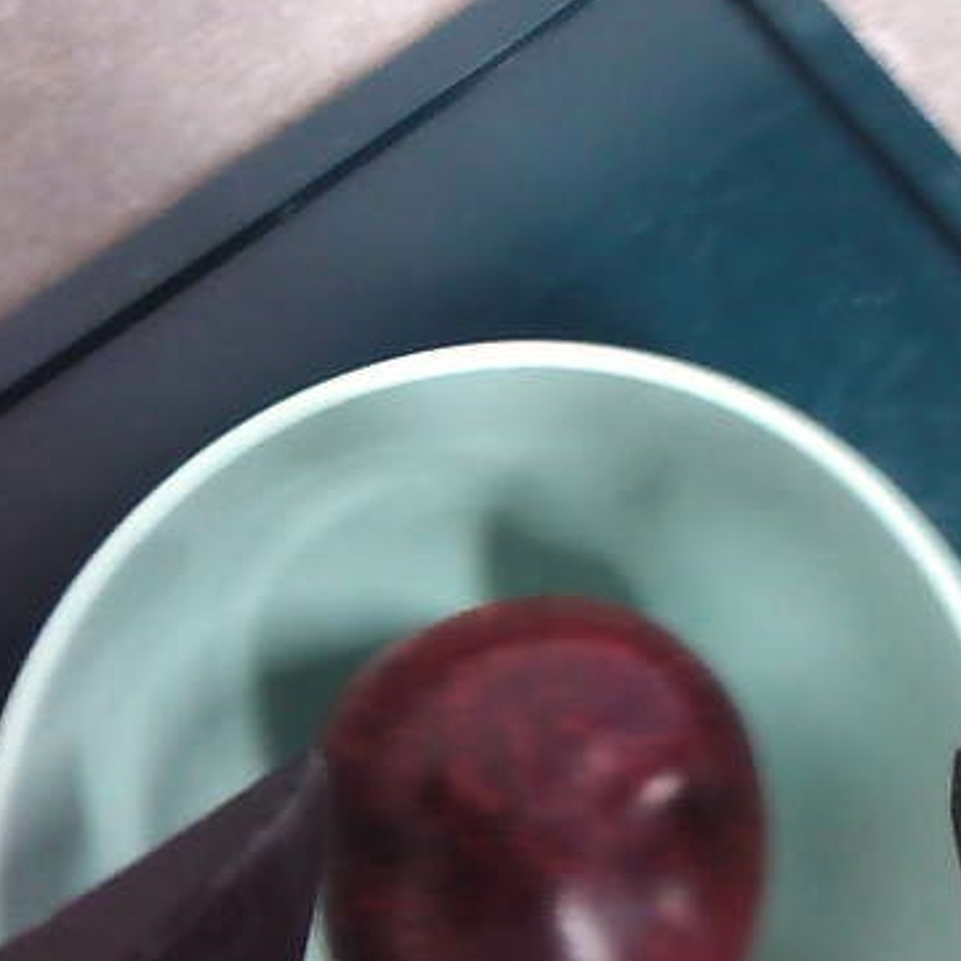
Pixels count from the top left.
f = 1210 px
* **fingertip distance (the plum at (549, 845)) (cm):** 2.2
